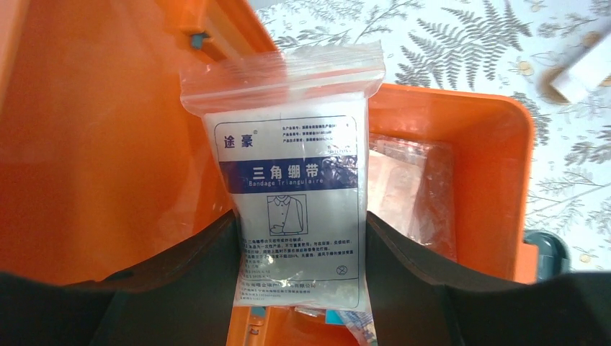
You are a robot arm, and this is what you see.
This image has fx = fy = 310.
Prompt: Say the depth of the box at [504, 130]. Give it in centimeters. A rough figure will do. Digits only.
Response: 22

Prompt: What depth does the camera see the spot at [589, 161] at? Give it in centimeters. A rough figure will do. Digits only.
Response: 31

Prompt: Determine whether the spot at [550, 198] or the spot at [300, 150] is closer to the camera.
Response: spot at [300, 150]

